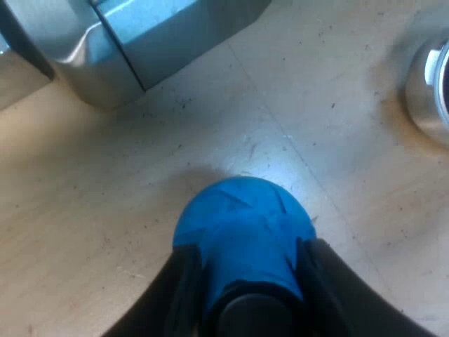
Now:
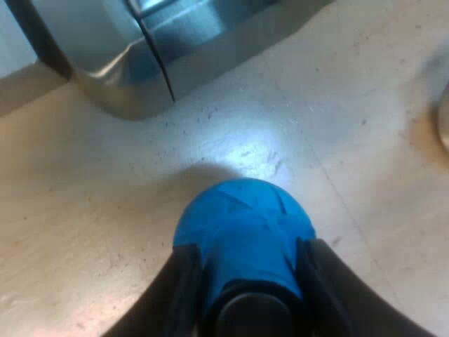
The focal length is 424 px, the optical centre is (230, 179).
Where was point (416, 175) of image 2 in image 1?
[390, 154]
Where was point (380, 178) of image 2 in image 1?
[354, 158]
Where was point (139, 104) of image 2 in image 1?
[109, 90]
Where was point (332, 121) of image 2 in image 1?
[302, 106]
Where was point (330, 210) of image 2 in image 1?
[306, 191]
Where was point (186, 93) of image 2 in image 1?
[155, 81]
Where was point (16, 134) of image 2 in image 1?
[7, 130]
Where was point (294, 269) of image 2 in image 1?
on the gripper
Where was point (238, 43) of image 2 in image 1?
[193, 28]
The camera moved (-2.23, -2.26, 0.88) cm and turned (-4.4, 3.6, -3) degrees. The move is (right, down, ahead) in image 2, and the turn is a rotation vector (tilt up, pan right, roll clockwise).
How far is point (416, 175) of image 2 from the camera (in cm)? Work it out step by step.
In image 1: (390, 154)
Lens distortion: small
Without the rotation = (390, 154) rotated by (4.4, -3.6, 3) degrees = (363, 130)
Parallax in x = 363 - 416 = -53 px
Pixels from centre = 363 - 230 = 133 px
Depth = (focal length * move right - pixels from centre * move ahead) / parallax = (424 * (-2.23) - 133 * 0.88) / (-53) = (-945.52 - 117.04) / (-53) = -1062.56 / (-53) = 20.0 cm
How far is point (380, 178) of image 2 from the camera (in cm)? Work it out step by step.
In image 1: (354, 158)
Lens distortion: small
Without the rotation = (354, 158) rotated by (4.4, -3.6, 3) degrees = (328, 132)
Parallax in x = 328 - 380 = -52 px
Pixels from centre = 328 - 230 = 98 px
Depth = (focal length * move right - pixels from centre * move ahead) / parallax = (424 * (-2.23) - 98 * 0.88) / (-52) = (-945.52 - 86.24) / (-52) = -1031.76 / (-52) = 19.8 cm
